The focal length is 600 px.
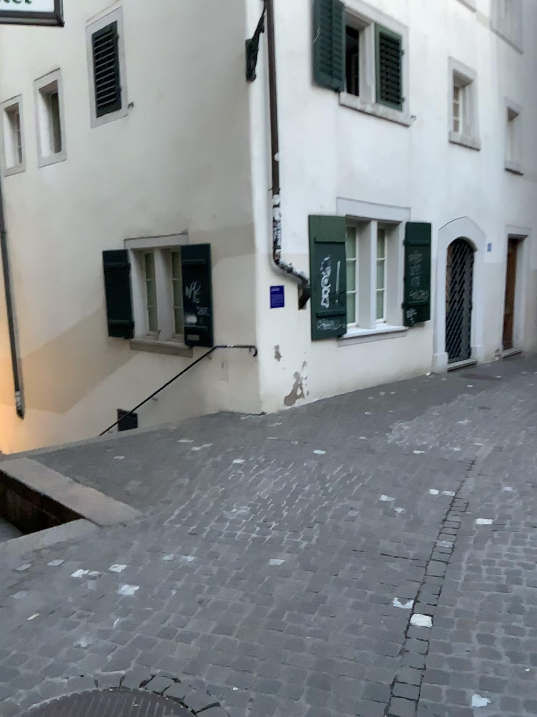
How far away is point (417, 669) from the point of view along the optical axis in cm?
240

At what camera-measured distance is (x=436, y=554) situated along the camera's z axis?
3523mm

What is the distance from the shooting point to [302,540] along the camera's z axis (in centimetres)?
371

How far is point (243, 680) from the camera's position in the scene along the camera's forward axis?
231 centimetres

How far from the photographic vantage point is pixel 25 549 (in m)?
3.73

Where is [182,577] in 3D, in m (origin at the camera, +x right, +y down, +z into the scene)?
(-0.46, 1.22, 3.22)

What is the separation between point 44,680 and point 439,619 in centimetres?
174

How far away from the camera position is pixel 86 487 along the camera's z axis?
4.85 m

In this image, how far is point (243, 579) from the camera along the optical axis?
318 centimetres

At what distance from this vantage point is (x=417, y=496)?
14.9 ft

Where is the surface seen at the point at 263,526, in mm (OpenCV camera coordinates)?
(-29, 1160, 3938)

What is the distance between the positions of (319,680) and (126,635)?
870mm

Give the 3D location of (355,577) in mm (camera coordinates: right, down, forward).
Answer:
(476, 1224, 3229)

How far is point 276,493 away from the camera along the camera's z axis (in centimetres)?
459
